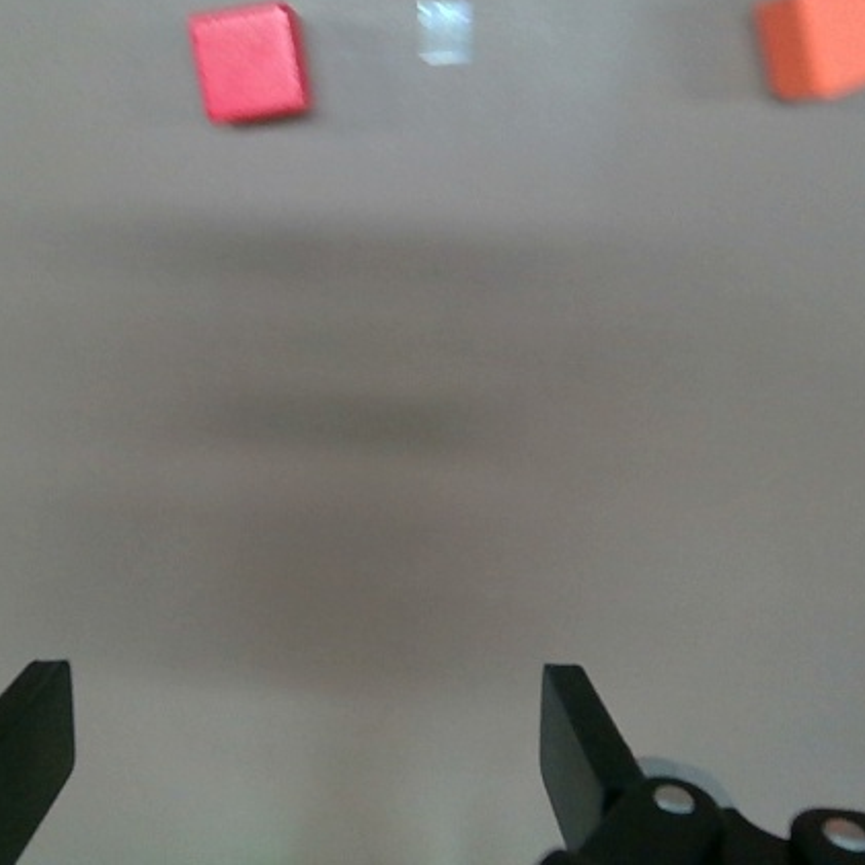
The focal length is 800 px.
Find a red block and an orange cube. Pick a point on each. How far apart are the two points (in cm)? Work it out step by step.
Red block: pixel (251, 44), depth ≈ 38.4 cm
Orange cube: pixel (843, 33), depth ≈ 37.1 cm
Difference in the image plane ≈ 28.0 cm
Depth difference = 38.4 - 37.1 = 1.3 cm
Straight-line distance = √(difference in the image plane² + depth difference²) = √(28.0² + 1.3²) = 28.0 cm
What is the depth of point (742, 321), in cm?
46.6
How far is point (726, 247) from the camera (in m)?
0.452
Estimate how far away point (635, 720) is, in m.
0.566
